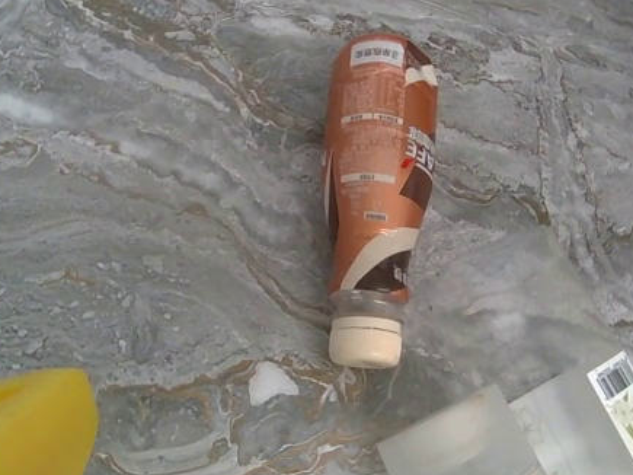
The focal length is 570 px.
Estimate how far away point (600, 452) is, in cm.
24.0
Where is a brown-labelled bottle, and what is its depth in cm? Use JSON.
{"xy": [376, 187], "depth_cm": 26.4}
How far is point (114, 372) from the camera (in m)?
0.232
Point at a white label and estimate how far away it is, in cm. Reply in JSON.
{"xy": [620, 417], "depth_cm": 24.4}
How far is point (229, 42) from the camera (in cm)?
34.2
